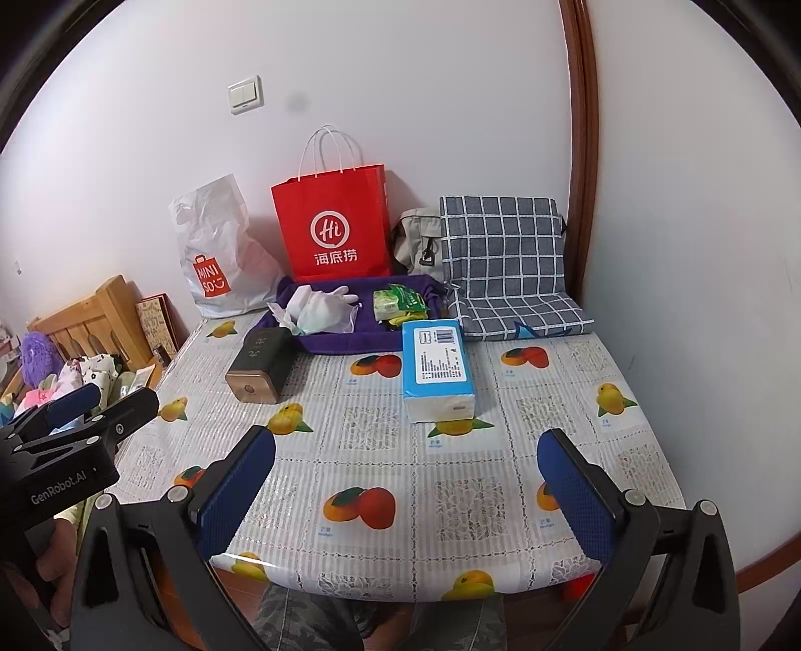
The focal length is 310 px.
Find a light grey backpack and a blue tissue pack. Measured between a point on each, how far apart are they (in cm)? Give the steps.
Light grey backpack: pixel (418, 229), depth ≈ 62.7 cm
Blue tissue pack: pixel (438, 385), depth ≈ 38.1 cm
Gap across the image ≈ 29.1 cm
Depth gap = 62.7 - 38.1 = 24.6 cm
Straight-line distance = sqrt(gap across the image^2 + depth gap^2) = sqrt(29.1^2 + 24.6^2) = 38.1 cm
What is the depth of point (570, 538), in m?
0.253
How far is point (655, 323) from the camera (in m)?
0.463
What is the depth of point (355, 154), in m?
0.613
